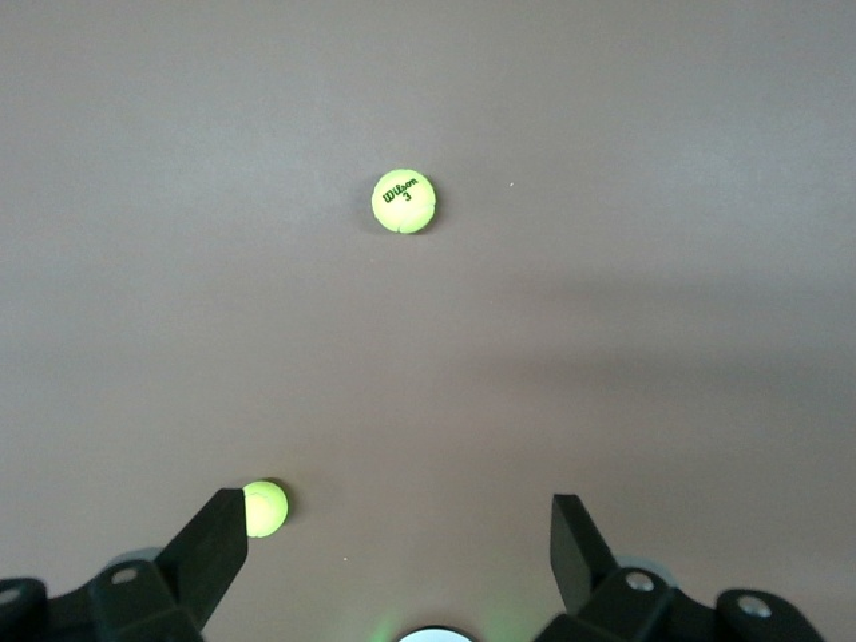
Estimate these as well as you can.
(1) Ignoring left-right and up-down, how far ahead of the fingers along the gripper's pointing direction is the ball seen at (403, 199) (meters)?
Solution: 0.391 meters.
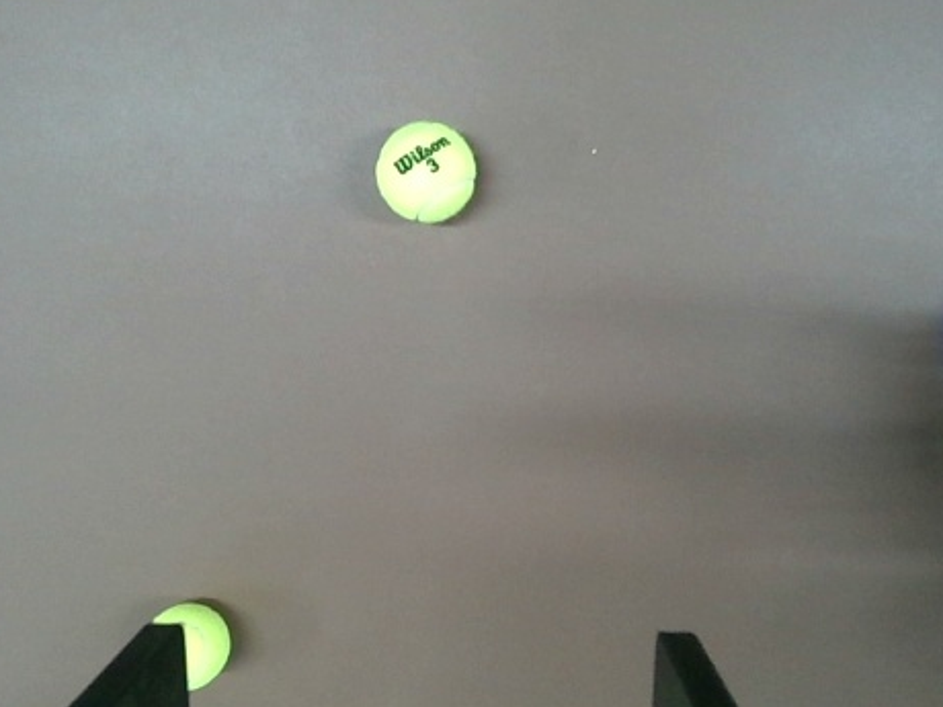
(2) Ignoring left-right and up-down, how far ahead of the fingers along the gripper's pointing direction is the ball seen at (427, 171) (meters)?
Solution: 0.379 meters.
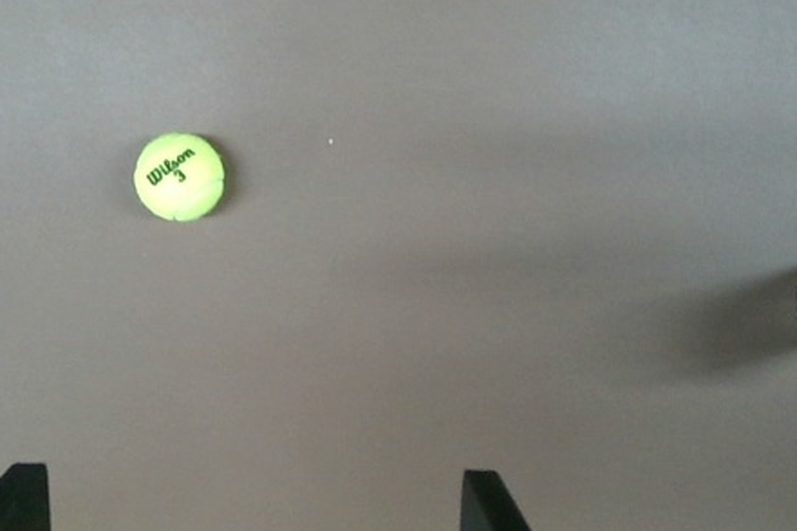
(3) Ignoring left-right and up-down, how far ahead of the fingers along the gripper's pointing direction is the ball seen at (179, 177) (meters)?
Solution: 0.367 meters.
